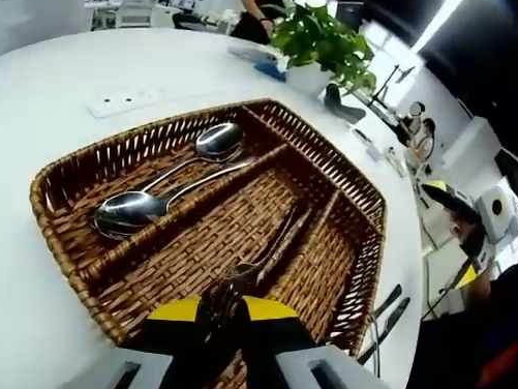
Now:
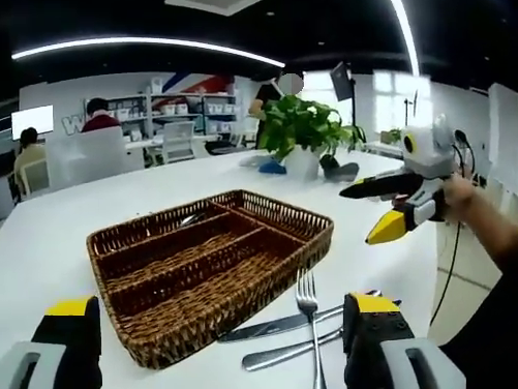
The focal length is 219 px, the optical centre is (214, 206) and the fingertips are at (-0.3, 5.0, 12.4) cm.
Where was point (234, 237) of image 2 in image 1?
[290, 189]
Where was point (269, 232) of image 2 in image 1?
[344, 201]
